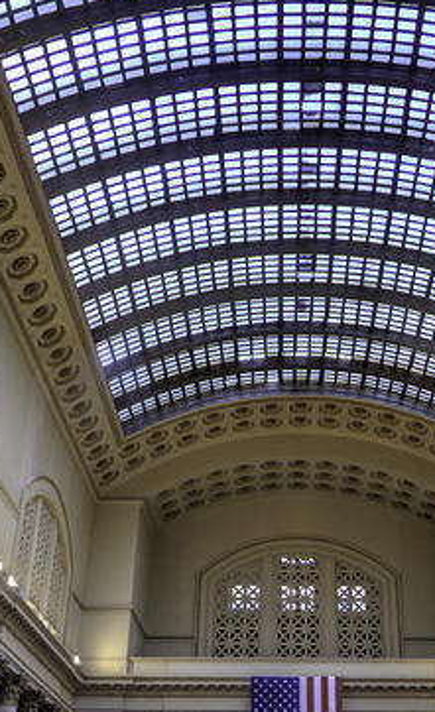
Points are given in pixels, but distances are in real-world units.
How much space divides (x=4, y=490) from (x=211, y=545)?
16.3 m

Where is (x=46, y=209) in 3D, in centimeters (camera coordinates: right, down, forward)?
(-435, -378, 2605)

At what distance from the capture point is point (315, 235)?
3415cm

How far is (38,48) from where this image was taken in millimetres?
25119

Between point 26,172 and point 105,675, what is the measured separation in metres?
20.4

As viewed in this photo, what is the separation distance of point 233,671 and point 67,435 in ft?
36.2

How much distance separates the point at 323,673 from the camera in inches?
1443

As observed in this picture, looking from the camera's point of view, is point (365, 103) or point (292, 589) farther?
point (292, 589)

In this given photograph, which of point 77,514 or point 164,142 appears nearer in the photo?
point 164,142

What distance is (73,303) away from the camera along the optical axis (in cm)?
2977

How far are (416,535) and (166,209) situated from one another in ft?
64.2

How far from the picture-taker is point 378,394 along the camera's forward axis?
3988 cm

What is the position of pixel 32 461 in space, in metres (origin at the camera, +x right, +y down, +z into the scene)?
(-5.56, 3.25, 30.53)

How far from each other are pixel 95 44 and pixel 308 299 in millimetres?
14326

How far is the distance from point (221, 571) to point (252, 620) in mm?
2543

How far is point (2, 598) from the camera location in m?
26.6

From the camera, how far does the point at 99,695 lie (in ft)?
120

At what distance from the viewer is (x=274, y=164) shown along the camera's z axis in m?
31.2

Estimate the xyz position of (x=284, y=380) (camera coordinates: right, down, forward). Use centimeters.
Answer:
(285, 105, 4044)

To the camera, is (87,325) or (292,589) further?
(292,589)

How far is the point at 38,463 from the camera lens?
3124 centimetres
